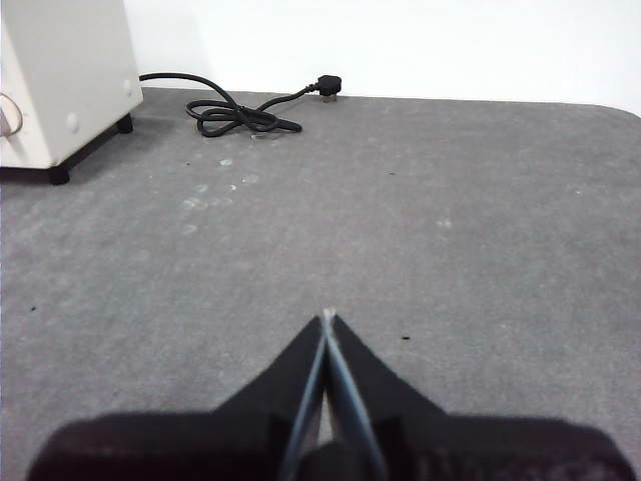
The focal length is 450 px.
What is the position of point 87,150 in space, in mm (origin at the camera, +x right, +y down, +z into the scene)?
(-275, -101, 519)

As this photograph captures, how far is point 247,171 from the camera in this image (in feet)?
1.601

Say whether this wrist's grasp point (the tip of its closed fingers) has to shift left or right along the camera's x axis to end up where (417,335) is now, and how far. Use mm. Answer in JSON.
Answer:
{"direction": "right", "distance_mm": 57}

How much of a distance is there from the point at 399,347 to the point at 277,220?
17.3cm

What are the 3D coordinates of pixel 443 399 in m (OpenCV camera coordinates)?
(0.064, 0.089, 0.253)

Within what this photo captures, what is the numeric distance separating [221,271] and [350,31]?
0.479 m

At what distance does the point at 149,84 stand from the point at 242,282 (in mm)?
546

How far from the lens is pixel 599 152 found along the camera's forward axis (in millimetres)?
552

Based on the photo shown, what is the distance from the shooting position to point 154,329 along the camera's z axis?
0.957 feet

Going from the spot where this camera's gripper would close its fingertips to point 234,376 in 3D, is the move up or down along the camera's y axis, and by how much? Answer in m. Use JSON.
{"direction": "down", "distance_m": 0.054}

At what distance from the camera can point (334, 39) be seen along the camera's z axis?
0.679 meters

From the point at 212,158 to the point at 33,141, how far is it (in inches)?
6.74

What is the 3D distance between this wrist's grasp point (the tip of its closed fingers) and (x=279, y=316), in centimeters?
17.5

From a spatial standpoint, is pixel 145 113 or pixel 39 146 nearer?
pixel 39 146

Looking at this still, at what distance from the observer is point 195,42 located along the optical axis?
69.3 centimetres

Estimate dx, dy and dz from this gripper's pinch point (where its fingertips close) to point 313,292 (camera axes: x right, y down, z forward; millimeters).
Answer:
(-10, 12, 192)

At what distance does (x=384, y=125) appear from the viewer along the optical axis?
0.620m

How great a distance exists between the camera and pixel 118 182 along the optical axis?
45.5 centimetres

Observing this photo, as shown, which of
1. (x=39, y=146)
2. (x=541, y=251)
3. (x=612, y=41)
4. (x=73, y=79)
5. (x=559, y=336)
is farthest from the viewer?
(x=612, y=41)

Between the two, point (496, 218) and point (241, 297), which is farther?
point (496, 218)

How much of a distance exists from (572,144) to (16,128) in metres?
0.605

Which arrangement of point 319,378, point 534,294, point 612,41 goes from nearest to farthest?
point 319,378 < point 534,294 < point 612,41

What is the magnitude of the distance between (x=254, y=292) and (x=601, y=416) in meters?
0.223

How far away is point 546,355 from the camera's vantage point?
28.1cm

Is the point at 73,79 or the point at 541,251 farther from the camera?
the point at 73,79

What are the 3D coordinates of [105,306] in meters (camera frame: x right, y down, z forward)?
(-0.151, 0.045, 0.307)

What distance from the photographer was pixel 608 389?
261 millimetres
